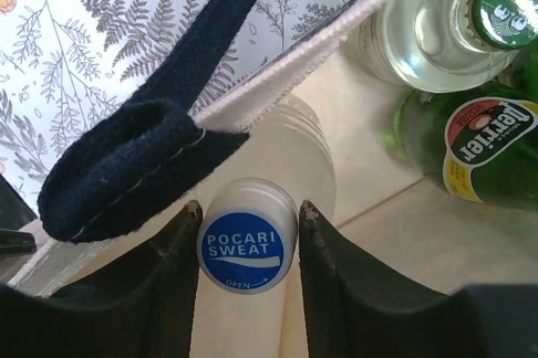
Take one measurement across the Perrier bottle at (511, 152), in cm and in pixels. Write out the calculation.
True size ≈ 5.2 cm
Edge pixels: (494, 204), (530, 101)
Apparent size = √((530 − 494)² + (204 − 101)²) = 109 px
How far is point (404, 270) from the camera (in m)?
0.242
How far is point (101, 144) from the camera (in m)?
0.079
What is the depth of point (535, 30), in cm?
14.2
